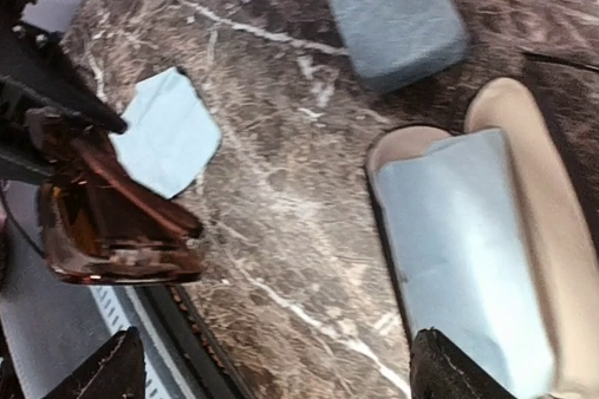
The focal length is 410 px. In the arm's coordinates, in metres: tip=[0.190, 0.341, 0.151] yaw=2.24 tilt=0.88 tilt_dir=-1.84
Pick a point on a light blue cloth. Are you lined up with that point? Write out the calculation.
Light blue cloth: pixel (461, 254)
Going straight down, the gripper lands at: (402, 302)
Gap right in the image ≈ 0.023 m
Gap up in the image ≈ 0.019 m
Image right, in the arm's axes = (cos(yaw), sin(yaw)) = (cos(2.24), sin(2.24)) = (-0.620, 0.784)
Image up, in the arm's axes = (-sin(yaw), cos(yaw)) = (-0.784, -0.620)
Move = gap right × image right + gap up × image up = 0.023 × (-0.620, 0.784) + 0.019 × (-0.784, -0.620) = (-0.029, 0.006) m
Goal = tip + move = (0.190, 0.341) + (-0.029, 0.006) = (0.161, 0.347) m
Length of the move = √((-0.029)² + 0.006²) = 0.030 m
Lined up (within 0.02 m)? 0.030 ≥ 0.02, so no
